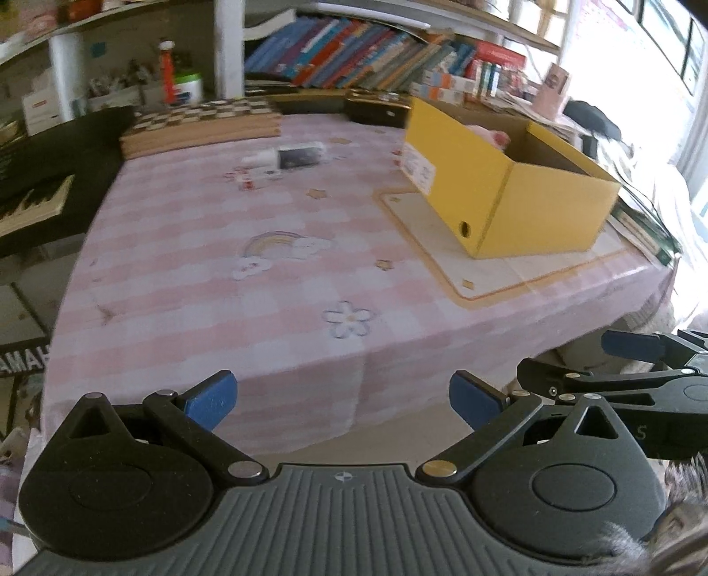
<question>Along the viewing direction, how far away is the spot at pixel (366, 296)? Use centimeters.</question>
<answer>It's 28.1 cm away.</answer>
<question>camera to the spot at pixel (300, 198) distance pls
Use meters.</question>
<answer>Roughly 0.381 m from the viewpoint.</answer>
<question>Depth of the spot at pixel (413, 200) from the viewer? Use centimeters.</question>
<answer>About 40.6 cm.</answer>
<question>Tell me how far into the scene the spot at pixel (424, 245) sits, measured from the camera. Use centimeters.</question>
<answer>33.9 cm or so.</answer>
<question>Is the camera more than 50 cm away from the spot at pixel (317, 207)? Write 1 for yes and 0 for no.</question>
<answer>0</answer>
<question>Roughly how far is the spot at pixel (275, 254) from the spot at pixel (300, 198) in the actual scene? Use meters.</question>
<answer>0.107 m or so.</answer>
